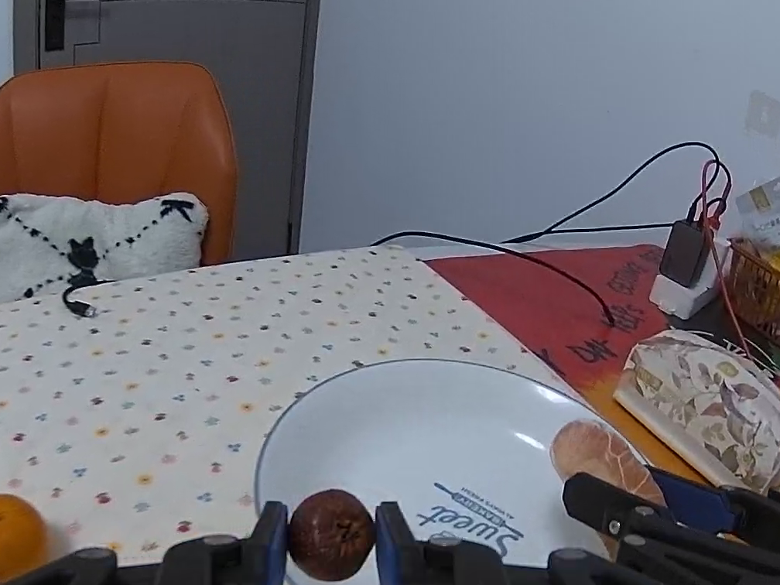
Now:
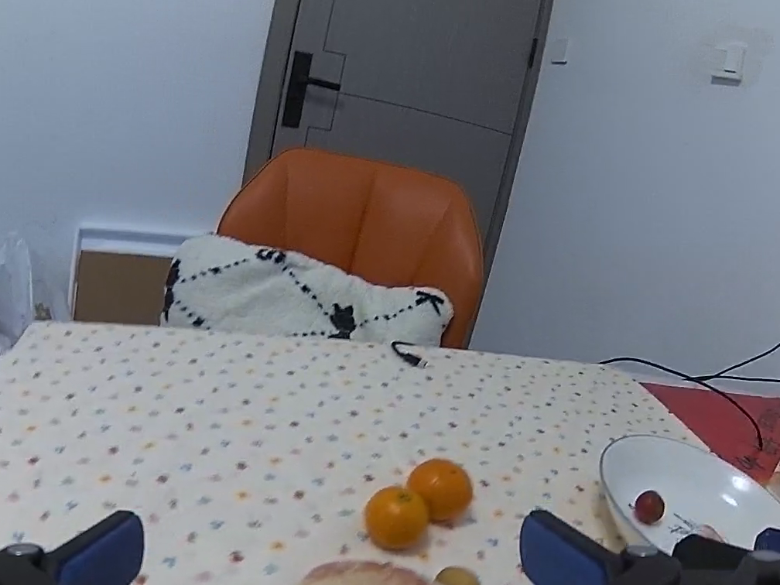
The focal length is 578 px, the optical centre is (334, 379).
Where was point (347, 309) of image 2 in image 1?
[87, 242]
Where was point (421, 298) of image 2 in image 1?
[166, 208]
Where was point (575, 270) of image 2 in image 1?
[391, 133]
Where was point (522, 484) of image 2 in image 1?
[171, 482]
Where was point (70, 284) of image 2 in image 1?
out of view
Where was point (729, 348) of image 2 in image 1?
[575, 193]
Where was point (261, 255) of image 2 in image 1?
out of view
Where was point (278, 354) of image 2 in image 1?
out of view
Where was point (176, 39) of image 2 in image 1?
out of view
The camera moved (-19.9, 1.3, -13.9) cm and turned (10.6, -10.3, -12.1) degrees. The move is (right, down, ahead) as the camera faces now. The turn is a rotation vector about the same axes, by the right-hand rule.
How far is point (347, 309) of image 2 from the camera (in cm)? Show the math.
Same point in image 1: (87, 242)
Lens distortion: too large to triangulate
Depth ≈ 96.5 cm
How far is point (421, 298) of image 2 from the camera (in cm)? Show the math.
Same point in image 1: (166, 208)
Lens distortion: too large to triangulate
Depth ≈ 96.2 cm
